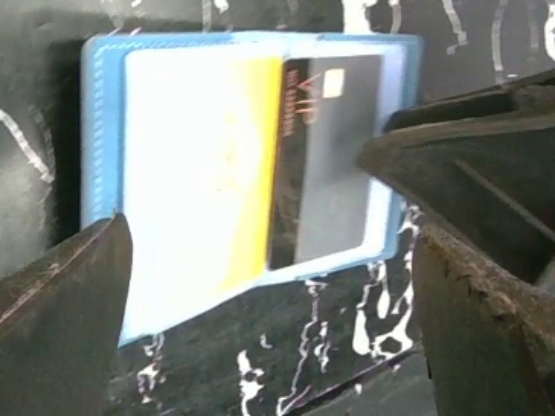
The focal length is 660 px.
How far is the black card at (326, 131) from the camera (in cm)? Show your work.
Actual size ≈ 8.2 cm
Edge pixels: (316, 257), (333, 58)
Size in the image = √((333 − 316)² + (257 − 58)²) = 200 px
Depth = focal length × actual size ÷ size in the image = 660 × 8.2 ÷ 200 = 27.1 cm
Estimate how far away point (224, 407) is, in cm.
28.6
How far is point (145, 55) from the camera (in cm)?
20.5
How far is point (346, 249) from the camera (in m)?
0.285
